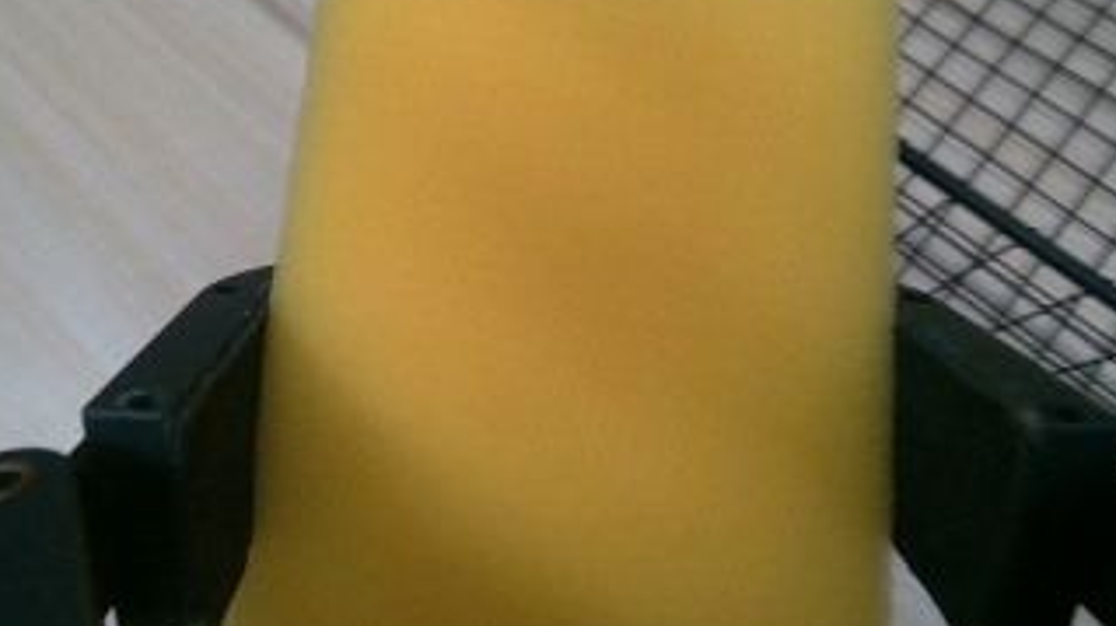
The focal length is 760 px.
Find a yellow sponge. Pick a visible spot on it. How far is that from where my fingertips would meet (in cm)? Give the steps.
Where the fingertips would meet: pixel (541, 299), depth ≈ 11.2 cm
Yellow sponge: pixel (582, 309), depth ≈ 8.1 cm
Forward = object depth − fingertip depth = 8.1 − 11.2 = -3.1 cm
Right of the fingertips ≈ 0.2 cm
Down from the fingertips ≈ -0.1 cm
Straight-line distance = √(forward² + right² + down²) = √((-3.1)² + 0.2² + (-0.1)²) = 3.1 cm
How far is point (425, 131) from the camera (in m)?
0.084
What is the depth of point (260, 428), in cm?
8.2
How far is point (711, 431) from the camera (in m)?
0.079
